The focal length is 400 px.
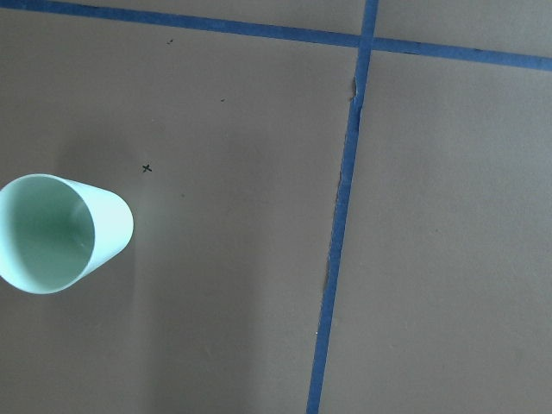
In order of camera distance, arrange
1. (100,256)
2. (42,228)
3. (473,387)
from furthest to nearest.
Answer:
(473,387)
(42,228)
(100,256)

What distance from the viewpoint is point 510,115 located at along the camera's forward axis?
1.039 ft

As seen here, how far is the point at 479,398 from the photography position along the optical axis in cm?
32.7

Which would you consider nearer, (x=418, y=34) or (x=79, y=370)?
(x=418, y=34)

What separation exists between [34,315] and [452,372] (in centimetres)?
35.6

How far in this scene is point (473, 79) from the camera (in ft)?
1.04

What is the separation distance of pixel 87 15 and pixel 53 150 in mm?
116

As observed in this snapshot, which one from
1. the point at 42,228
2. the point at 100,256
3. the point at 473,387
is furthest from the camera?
the point at 473,387

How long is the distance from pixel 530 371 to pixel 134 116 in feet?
1.27

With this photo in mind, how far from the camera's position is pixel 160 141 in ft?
1.09

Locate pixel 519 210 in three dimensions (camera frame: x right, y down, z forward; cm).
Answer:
(19.4, 0.3, 31.9)

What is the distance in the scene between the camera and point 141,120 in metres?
0.33

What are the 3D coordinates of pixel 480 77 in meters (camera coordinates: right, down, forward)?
(0.162, -0.102, 0.316)

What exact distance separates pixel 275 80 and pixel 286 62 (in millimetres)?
17

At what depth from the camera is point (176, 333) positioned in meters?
0.34

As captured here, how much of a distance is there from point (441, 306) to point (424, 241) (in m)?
0.06

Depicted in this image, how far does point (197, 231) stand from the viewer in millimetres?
333

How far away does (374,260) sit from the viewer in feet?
1.07

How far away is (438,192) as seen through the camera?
32.2 centimetres

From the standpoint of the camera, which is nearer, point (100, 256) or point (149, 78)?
point (100, 256)

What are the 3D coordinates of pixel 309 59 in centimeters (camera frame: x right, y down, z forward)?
(2.6, -11.8, 32.2)

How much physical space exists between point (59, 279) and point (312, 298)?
190mm
